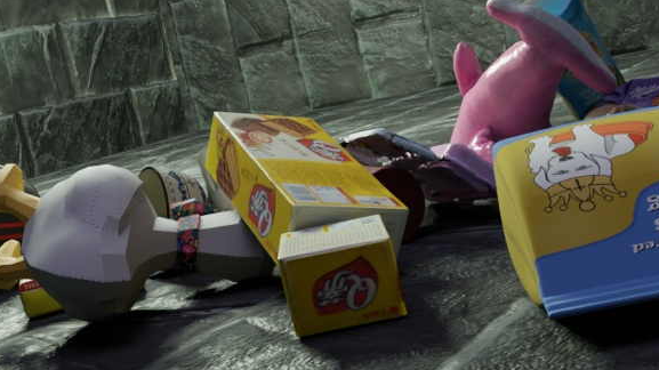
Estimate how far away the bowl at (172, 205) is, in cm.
113.0
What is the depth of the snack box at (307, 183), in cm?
96.0
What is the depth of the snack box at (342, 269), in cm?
79.0
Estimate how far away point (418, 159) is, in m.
1.07
